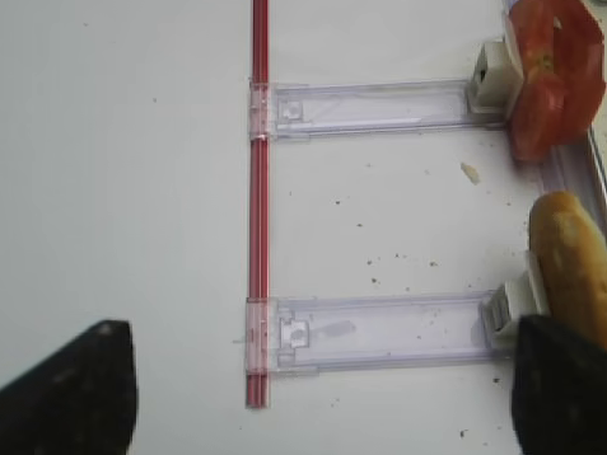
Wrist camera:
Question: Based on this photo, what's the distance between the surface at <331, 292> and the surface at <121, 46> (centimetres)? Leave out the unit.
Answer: 19.5

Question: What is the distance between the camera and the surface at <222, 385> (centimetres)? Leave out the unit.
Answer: 29.3

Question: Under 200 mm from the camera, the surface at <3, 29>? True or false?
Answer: False.

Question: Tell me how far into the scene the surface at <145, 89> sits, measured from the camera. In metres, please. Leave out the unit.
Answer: 0.358

